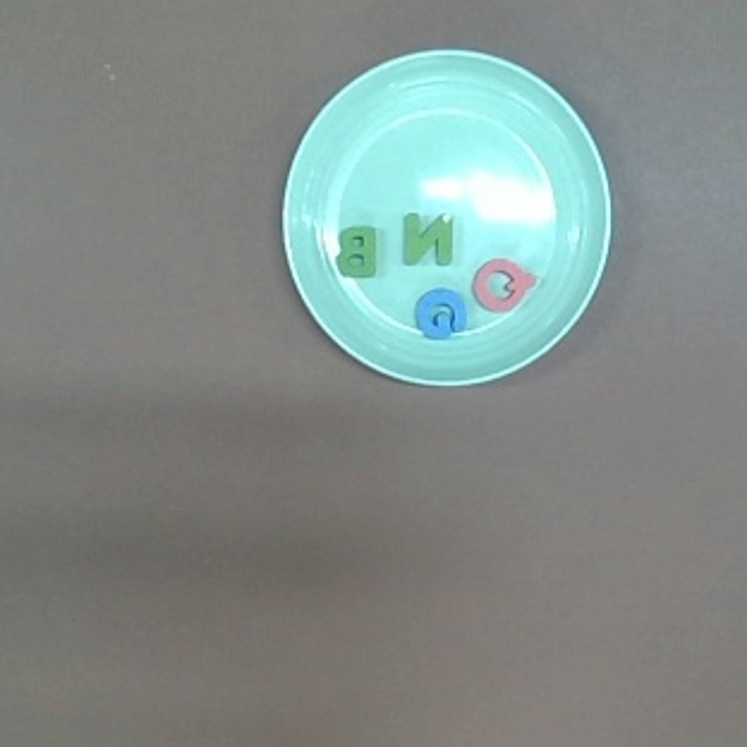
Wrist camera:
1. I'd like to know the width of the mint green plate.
Approximately 19.8 centimetres
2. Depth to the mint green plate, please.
Approximately 58.0 centimetres
